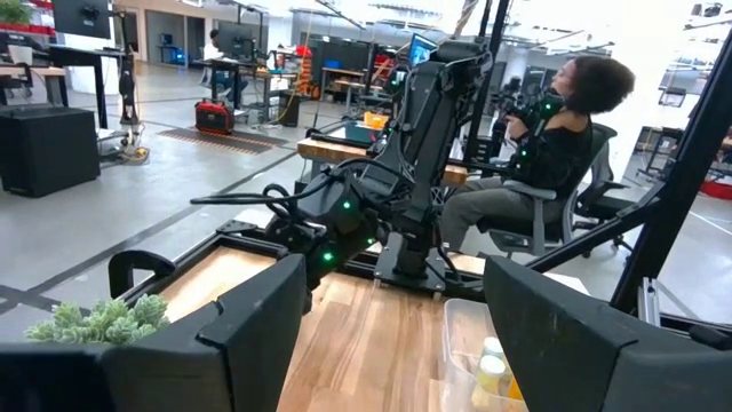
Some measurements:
Is the white cap at (492, 364) to the gripper's left or to its right? right
up or down, tool frame, gripper line to the white cap at (492, 364), how far
Give it in millimetres. Just the number. Positive means up. -251
How far does the arm still need to advance before the fingertips are even with the white cap at (492, 364)? Give it in millimetres. Just the number. 235
